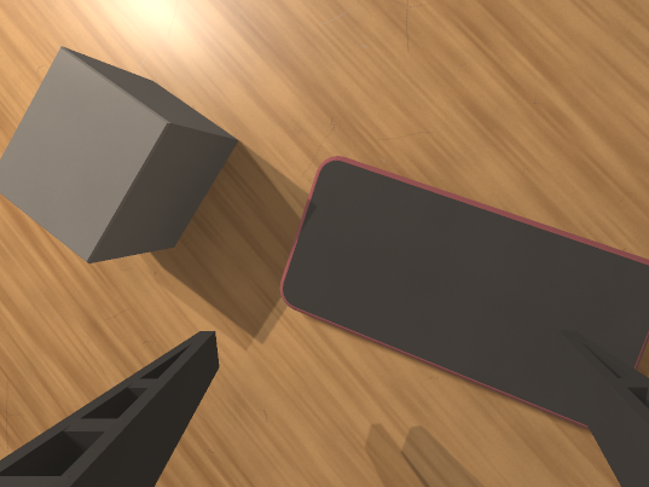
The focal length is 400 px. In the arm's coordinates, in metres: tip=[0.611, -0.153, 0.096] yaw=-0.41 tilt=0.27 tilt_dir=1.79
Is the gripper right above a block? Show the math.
Block: at (110, 160)
Where the gripper would land: (400, 316)
Offset right in the image ≈ -0.096 m
Offset up in the image ≈ 0.061 m
Image right, in the arm's axes = (cos(yaw), sin(yaw)) = (cos(-0.41), sin(-0.41)) = (0.917, -0.399)
Image up, in the arm's axes = (-sin(yaw), cos(yaw)) = (0.399, 0.917)
Move = offset right × image right + offset up × image up = -0.096 × (0.917, -0.399) + 0.061 × (0.399, 0.917) = (-0.064, 0.094) m
New position = tip + move = (0.611, -0.153) + (-0.064, 0.094) = (0.547, -0.059) m
Distance to move = √((-0.064)² + 0.094²) = 0.114 m
Lined up (within 0.02 m)? 0.114 ≥ 0.02, so no
